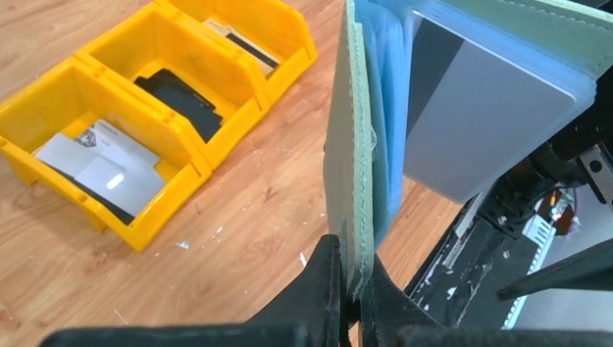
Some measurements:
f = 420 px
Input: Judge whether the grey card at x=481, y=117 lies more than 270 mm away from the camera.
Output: No
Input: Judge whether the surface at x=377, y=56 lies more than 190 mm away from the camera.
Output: No
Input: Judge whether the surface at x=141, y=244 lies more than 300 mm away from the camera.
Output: Yes
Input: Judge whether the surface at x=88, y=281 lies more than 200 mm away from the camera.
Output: Yes
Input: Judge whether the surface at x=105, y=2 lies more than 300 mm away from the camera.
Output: Yes
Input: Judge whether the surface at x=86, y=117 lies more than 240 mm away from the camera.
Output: Yes
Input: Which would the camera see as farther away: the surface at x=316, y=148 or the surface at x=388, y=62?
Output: The surface at x=316, y=148
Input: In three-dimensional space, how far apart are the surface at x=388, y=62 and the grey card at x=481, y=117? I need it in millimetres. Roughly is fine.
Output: 42 mm
